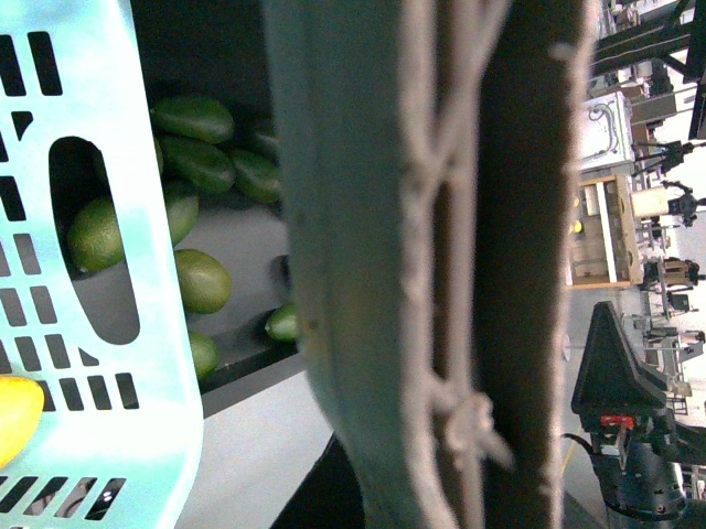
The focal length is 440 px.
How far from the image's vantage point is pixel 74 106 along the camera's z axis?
0.624 ft

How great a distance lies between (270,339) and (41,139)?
15.18 inches

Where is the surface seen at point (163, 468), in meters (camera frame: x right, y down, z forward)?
(-0.099, 0.104, 0.229)

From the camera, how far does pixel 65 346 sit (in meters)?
0.234

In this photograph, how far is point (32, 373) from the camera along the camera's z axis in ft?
0.774

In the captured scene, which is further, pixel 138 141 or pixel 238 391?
pixel 238 391

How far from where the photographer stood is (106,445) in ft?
0.789

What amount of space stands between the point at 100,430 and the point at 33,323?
6.9 centimetres

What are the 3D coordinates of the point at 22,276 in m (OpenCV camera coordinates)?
(-0.167, 0.003, 0.221)

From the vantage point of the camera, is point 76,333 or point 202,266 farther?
point 202,266

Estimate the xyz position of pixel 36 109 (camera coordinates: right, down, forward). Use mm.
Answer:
(-138, -70, 190)

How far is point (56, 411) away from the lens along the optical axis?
0.798 feet

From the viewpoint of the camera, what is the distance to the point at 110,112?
0.626 feet

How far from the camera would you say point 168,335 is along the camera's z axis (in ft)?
0.734

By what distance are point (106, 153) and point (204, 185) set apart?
272 millimetres

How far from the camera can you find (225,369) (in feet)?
1.573

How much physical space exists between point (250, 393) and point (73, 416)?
9.59 inches

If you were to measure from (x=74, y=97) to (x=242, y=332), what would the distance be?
35.3 centimetres

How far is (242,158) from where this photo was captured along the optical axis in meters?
0.508

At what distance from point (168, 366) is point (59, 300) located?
65 millimetres
